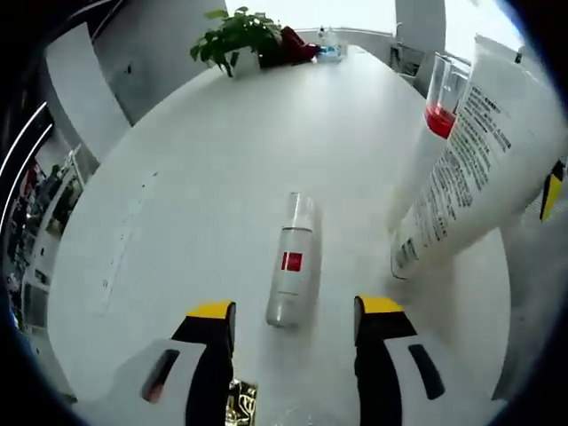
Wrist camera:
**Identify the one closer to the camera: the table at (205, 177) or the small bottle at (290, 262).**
small bottle

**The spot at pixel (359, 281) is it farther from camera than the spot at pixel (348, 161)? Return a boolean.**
false

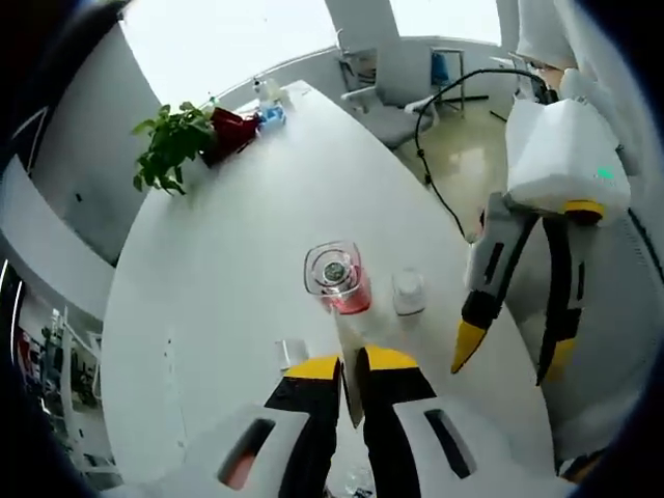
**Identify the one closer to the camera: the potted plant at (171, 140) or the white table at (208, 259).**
white table

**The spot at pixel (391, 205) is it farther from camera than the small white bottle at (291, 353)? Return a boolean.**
true

